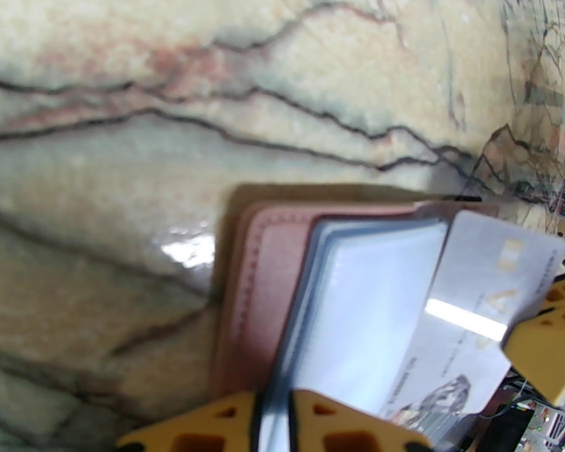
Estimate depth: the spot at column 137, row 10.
About 4.8 cm.
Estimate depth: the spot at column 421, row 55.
About 9.9 cm.
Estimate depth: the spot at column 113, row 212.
About 5.7 cm.
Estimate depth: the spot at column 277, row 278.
About 7.9 cm.
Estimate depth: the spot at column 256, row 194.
About 7.6 cm.
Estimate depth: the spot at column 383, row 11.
About 8.3 cm.
